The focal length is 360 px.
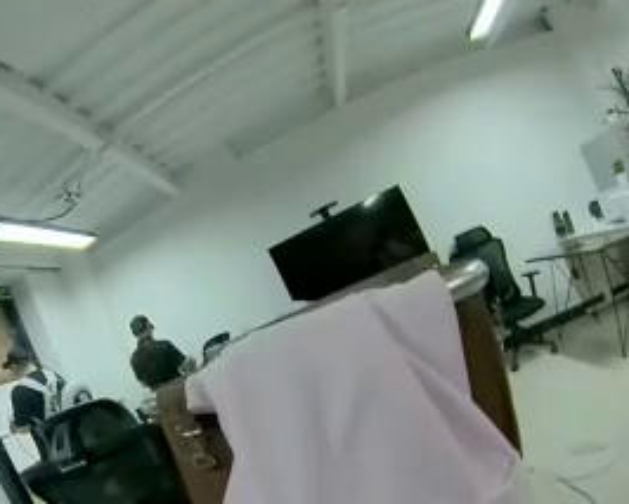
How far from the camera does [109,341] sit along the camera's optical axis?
3.452 meters

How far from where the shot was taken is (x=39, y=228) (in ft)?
7.261

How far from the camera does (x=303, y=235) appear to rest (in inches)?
127.53

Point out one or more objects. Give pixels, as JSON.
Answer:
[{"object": "garment", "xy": [372, 450]}]

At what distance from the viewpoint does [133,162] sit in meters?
2.764

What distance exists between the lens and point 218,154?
3771 mm

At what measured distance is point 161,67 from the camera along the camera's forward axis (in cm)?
233.8

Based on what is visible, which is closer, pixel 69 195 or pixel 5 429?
pixel 5 429

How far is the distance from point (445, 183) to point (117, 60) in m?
2.932

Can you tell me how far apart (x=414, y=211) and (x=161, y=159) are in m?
2.405

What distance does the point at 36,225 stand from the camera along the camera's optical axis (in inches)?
85.71

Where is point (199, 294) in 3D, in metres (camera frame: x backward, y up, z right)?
(-3.596, -0.402, -1.163)

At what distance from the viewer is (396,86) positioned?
382.7 centimetres

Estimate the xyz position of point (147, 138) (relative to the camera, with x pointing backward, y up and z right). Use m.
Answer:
(-2.909, 1.031, -1.312)

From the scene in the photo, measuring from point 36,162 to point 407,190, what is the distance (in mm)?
3191

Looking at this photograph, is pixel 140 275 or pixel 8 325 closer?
pixel 8 325

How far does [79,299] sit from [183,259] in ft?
4.335

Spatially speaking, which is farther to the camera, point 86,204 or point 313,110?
point 313,110
